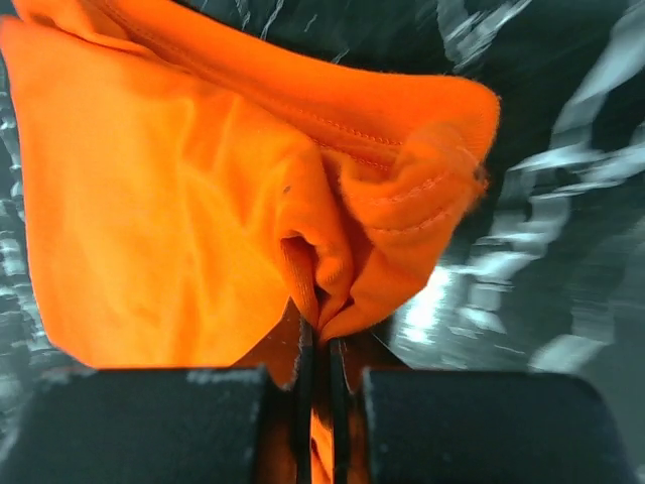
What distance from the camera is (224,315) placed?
0.178m

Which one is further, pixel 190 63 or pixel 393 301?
pixel 190 63

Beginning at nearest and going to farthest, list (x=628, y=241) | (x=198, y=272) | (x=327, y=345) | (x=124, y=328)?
1. (x=327, y=345)
2. (x=628, y=241)
3. (x=198, y=272)
4. (x=124, y=328)

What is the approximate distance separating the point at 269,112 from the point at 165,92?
0.047m

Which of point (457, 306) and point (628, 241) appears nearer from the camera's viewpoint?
point (628, 241)

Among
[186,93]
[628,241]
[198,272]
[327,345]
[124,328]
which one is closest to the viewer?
[327,345]

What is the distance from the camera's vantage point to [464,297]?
0.170 m

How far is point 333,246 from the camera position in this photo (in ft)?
0.355

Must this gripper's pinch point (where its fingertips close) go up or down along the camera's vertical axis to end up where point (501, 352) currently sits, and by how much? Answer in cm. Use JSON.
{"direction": "down", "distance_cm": 2.7}

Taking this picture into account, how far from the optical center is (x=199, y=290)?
0.609ft

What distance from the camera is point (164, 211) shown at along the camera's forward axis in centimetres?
18.2

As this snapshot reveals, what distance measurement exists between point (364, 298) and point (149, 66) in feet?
0.448

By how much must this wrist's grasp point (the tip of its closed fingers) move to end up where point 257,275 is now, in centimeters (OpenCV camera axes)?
(-2.6, -0.7, 1.2)

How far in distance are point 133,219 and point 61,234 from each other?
0.202 ft

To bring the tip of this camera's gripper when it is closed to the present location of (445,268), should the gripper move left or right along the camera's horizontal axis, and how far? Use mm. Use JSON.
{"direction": "right", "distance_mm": 53}

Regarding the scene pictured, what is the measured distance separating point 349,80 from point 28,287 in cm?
28.5

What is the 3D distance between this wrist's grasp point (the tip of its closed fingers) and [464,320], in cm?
6.8

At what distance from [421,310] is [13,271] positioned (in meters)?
0.294

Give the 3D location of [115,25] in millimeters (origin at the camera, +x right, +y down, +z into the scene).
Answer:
(-92, -97, 171)

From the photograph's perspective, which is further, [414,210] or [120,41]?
[120,41]

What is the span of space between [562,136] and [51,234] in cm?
25.6

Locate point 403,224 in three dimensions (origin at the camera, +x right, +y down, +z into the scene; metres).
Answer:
(0.020, -0.006, 0.104)

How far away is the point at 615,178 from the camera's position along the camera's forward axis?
5.30 inches

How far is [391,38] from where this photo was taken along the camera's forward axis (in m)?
0.144

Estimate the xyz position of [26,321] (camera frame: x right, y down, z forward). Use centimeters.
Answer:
(-23.5, 5.9, 30.5)

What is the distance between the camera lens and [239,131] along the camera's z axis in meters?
0.152

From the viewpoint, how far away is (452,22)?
135mm
